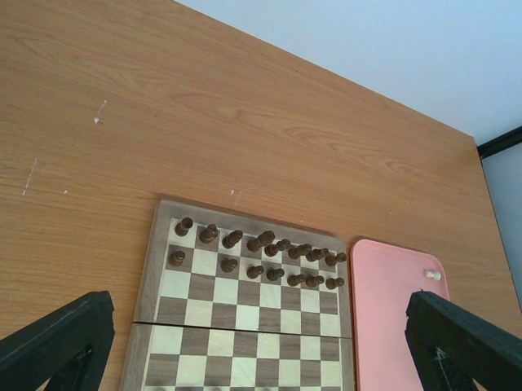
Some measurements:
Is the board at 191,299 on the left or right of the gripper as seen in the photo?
left
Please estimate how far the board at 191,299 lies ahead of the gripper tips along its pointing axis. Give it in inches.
8.3
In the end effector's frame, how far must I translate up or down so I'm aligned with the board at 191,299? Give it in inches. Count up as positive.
-7.4
